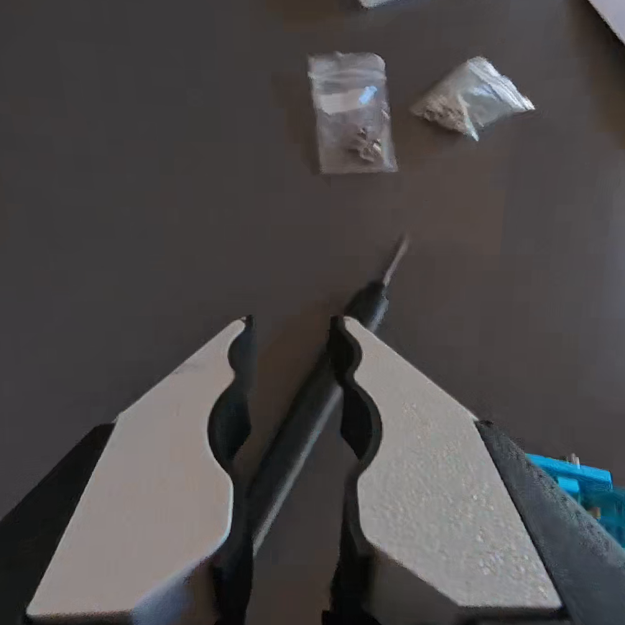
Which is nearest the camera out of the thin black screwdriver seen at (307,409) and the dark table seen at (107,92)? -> The thin black screwdriver, by the look of it.
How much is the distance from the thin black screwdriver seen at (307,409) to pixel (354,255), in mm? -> That's roughly 80 millimetres.
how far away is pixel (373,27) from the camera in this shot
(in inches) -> 11.5 inches or so.
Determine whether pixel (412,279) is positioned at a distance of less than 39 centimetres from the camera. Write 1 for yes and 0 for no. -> 1
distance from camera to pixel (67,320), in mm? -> 207 millimetres or so.
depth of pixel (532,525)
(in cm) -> Depth: 7.2 centimetres.
